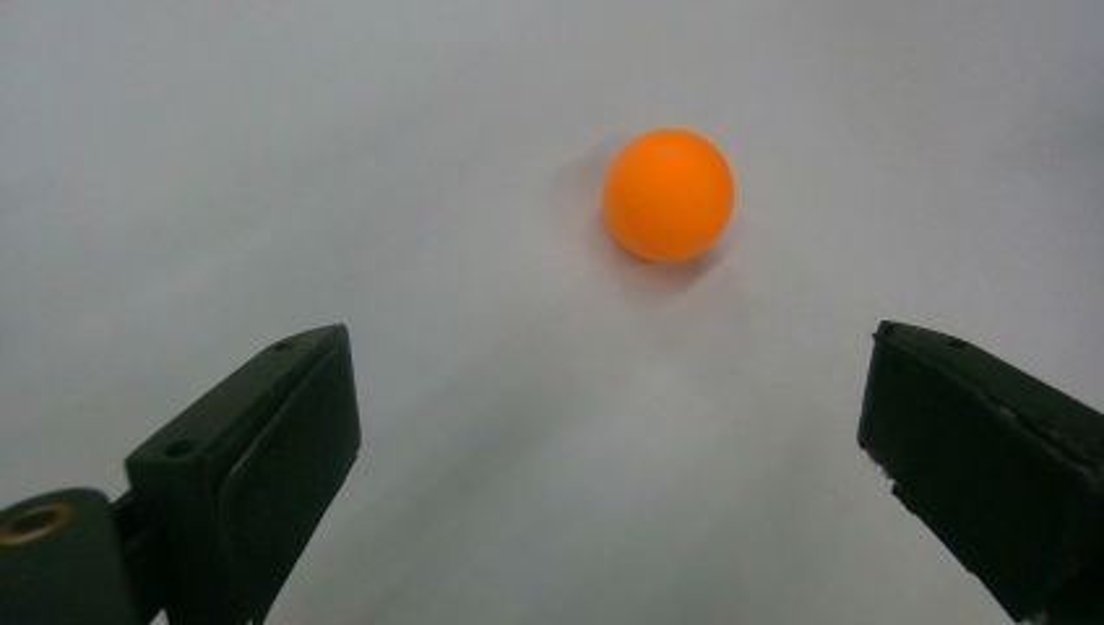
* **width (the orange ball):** 3.8 centimetres
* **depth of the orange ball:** 15.9 centimetres
